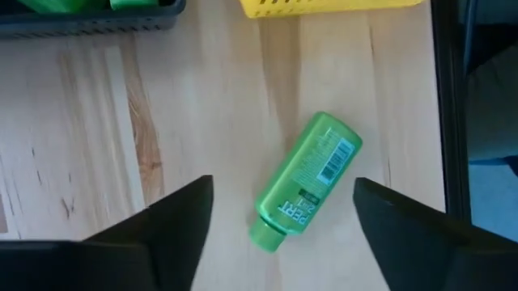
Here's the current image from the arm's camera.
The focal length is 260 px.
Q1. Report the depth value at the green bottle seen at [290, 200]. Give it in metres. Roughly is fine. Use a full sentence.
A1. The camera is separated from the green bottle seen at [290, 200] by 0.17 metres.

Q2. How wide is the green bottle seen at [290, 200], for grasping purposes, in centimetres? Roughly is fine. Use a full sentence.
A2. A gripper closing on the green bottle seen at [290, 200] needs an opening of about 4 centimetres.

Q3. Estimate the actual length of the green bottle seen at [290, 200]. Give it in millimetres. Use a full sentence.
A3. The physical length of the green bottle seen at [290, 200] comes to roughly 104 millimetres.

